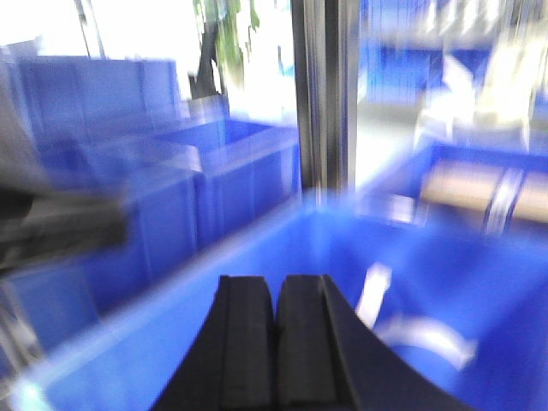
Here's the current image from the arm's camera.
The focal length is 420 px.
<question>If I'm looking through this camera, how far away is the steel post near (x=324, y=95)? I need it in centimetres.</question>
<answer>Around 86.1 centimeters.</answer>
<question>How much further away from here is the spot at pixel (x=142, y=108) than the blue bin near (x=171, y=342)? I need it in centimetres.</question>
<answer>73.9 centimeters more distance.</answer>
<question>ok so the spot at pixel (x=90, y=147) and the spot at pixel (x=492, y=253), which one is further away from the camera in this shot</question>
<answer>The spot at pixel (x=90, y=147) is further away.</answer>
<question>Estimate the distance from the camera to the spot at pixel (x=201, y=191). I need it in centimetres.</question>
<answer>Somewhere near 72.5 centimeters.</answer>
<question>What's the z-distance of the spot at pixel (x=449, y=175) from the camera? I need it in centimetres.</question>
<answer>Roughly 86.2 centimeters from the viewpoint.</answer>
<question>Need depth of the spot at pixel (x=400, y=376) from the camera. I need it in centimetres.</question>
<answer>7.3 centimeters from the camera.</answer>
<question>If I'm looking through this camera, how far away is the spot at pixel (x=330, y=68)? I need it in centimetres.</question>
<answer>The camera is 83.7 centimeters from the spot at pixel (x=330, y=68).</answer>
